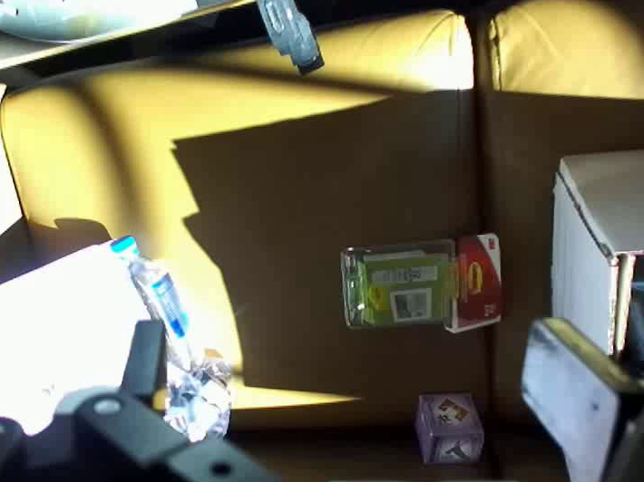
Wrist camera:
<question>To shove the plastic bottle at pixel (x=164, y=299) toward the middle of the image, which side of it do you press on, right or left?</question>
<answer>left</answer>
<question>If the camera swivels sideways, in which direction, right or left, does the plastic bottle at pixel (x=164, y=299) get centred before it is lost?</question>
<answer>left</answer>
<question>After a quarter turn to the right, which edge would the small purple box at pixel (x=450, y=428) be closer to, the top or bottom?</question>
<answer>bottom</answer>
